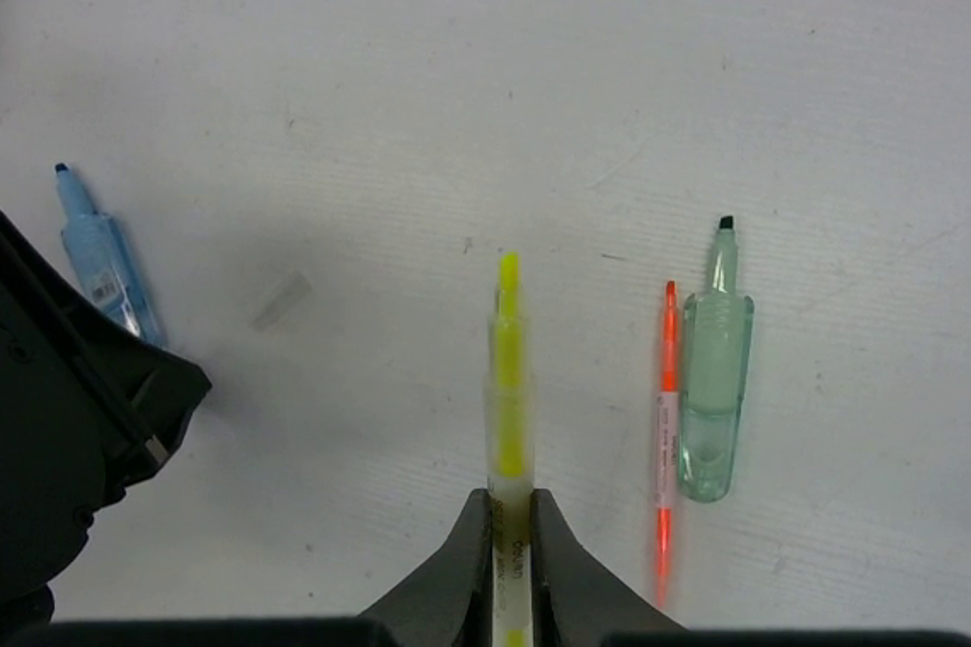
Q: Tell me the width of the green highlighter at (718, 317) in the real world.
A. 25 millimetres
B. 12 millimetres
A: A.
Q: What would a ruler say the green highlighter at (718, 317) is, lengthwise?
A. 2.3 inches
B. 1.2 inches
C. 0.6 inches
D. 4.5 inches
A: D.
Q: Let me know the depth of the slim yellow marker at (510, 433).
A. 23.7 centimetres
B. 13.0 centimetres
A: B.
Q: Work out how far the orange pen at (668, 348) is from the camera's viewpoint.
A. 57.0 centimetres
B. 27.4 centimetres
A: B.
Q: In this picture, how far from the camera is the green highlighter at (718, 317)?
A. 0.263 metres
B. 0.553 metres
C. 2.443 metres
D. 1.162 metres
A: A.
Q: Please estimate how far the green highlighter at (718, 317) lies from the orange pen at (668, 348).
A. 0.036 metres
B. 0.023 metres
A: B.
